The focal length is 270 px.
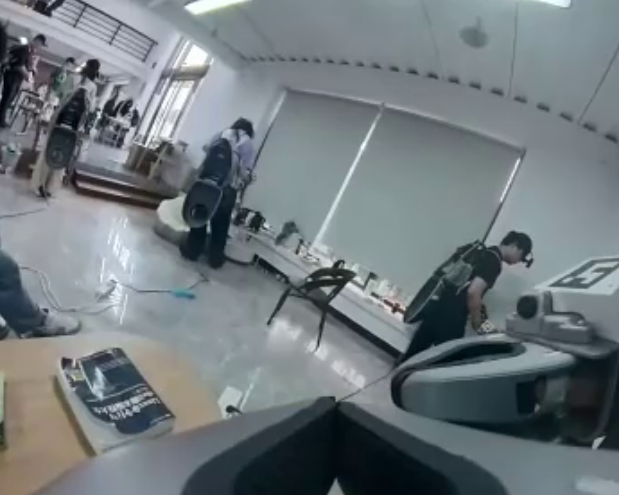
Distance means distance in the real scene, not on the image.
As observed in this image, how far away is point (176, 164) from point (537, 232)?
5.57 m

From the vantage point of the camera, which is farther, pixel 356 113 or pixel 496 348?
pixel 356 113

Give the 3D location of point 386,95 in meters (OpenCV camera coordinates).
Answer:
(0.934, -1.925, 3.112)

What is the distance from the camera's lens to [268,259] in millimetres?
3687

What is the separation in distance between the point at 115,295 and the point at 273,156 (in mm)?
3086

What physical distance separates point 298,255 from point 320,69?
2.76 m

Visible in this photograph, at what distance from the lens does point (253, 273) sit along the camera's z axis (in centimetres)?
331.7

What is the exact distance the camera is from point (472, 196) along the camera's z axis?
2598 millimetres

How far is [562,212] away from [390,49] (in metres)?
2.50

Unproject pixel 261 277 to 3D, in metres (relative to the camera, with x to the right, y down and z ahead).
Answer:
(-0.593, 0.357, 3.272)

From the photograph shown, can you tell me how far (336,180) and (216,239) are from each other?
168.0 cm

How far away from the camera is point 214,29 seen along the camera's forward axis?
3.56 metres

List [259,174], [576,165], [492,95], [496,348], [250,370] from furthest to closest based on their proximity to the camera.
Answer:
[259,174] > [492,95] > [576,165] > [250,370] > [496,348]

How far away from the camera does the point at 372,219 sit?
317.6cm

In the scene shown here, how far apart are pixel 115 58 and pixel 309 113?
246.11 inches

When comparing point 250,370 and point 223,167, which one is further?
point 223,167

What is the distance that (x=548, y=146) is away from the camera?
6.874ft

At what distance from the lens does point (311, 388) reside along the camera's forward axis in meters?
1.62

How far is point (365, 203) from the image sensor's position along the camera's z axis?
3.25 m

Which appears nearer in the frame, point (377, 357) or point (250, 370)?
point (250, 370)

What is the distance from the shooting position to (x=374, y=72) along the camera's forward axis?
3.21 metres

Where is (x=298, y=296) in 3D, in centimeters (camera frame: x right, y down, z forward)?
(-13.5, 59.6, 323.5)

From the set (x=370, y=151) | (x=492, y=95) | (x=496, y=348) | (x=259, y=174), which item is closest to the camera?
(x=496, y=348)
